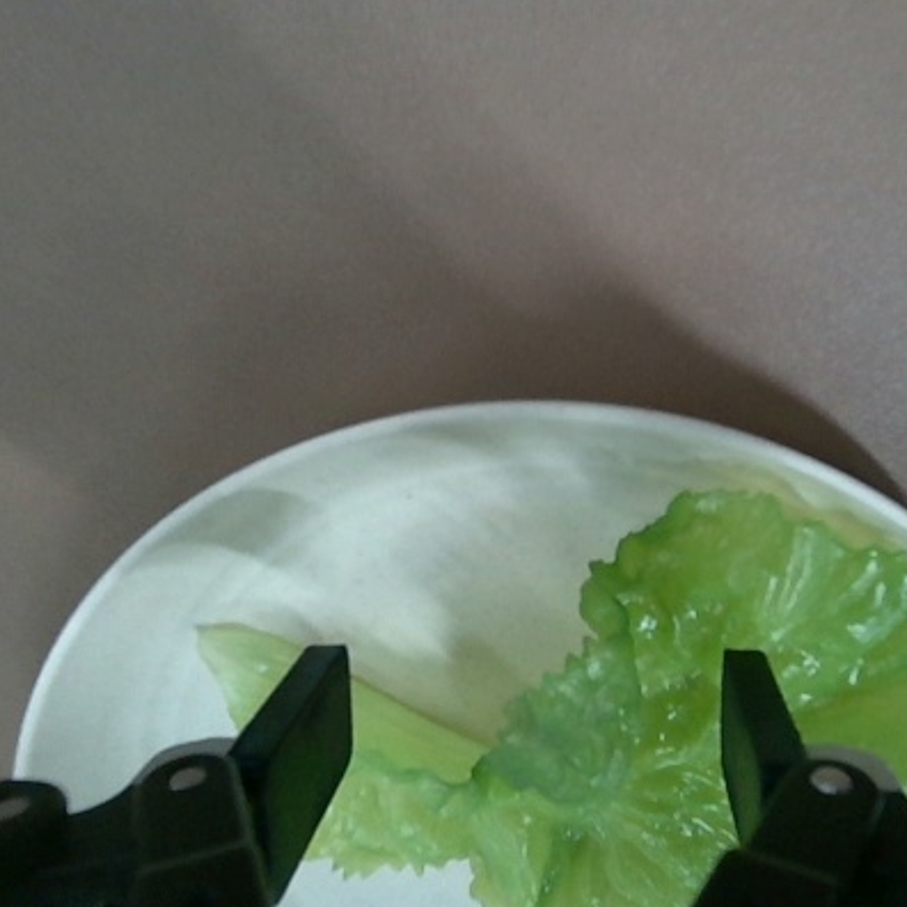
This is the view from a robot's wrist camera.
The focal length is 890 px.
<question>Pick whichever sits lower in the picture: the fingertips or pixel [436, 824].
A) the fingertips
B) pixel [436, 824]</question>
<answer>B</answer>
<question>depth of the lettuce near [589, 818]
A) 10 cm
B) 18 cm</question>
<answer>B</answer>
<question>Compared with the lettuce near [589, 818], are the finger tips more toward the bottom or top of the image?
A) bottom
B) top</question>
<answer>B</answer>
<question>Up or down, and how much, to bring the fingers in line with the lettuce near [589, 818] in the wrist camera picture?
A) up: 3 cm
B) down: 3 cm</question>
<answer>B</answer>
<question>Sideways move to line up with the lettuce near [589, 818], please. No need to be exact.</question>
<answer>right: 1 cm</answer>
